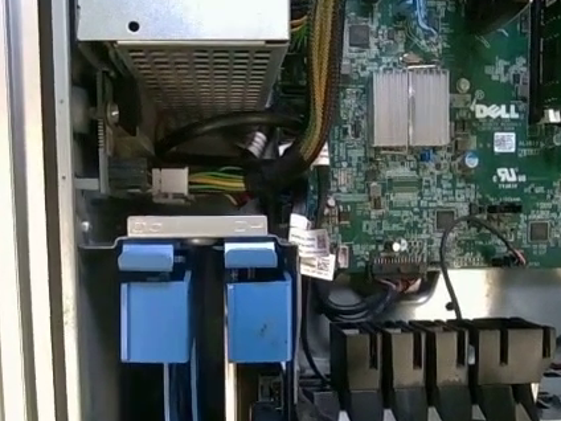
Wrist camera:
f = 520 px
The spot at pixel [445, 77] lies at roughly 12.3 inches from the camera.
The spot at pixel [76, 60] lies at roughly 6.1 inches from the camera.
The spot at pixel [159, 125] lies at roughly 9.3 inches from the camera.
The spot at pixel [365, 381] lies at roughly 9.2 inches from the camera.
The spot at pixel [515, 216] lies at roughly 12.7 inches from the camera.
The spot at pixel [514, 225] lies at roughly 12.7 inches from the camera.
